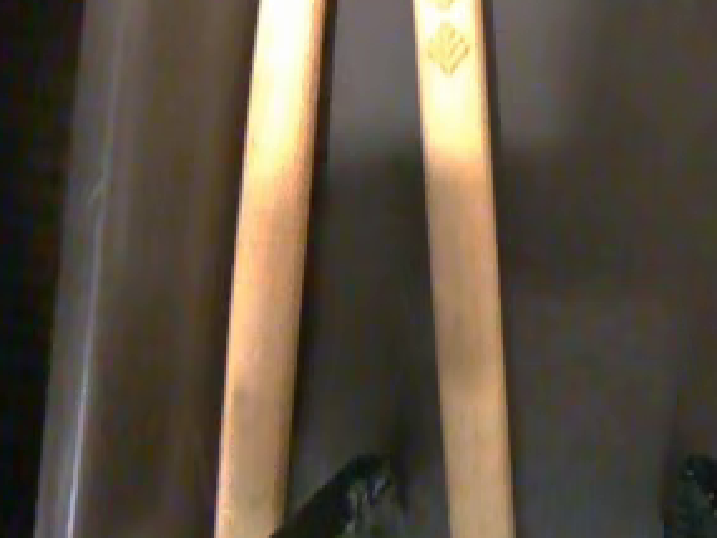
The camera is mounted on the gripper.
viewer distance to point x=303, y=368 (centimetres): 10.0
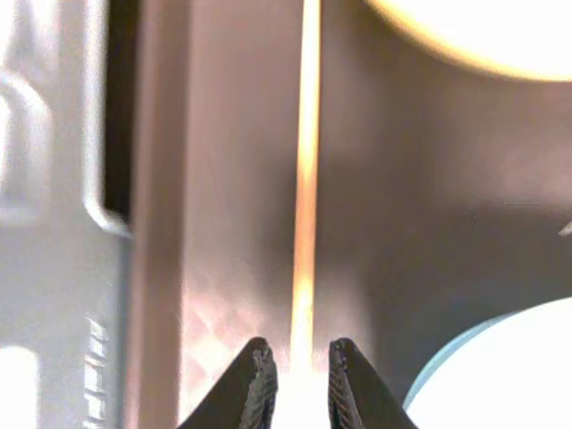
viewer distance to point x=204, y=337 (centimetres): 16.2
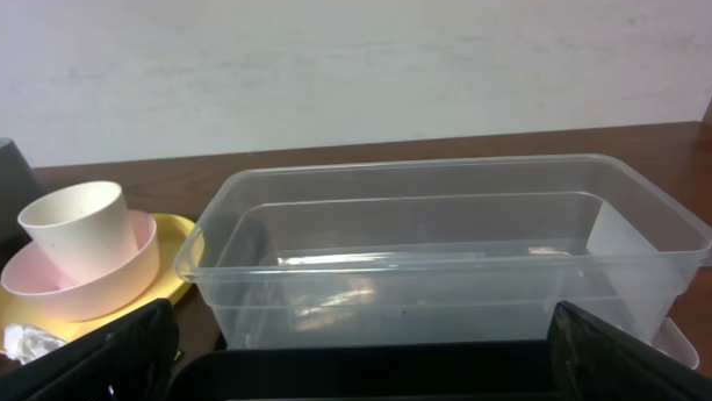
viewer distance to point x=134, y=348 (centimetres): 7.8
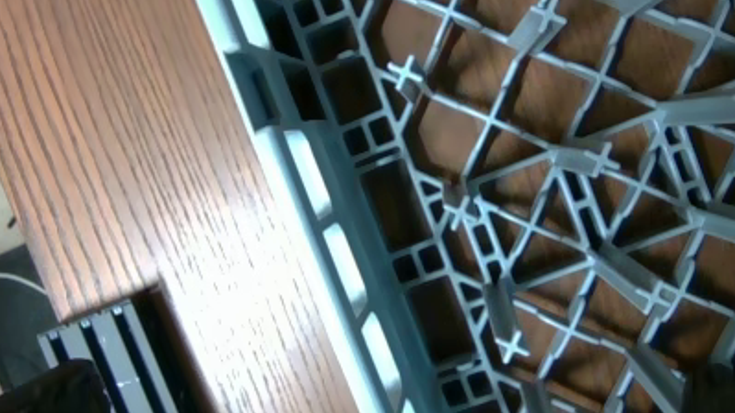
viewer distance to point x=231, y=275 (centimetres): 33.3
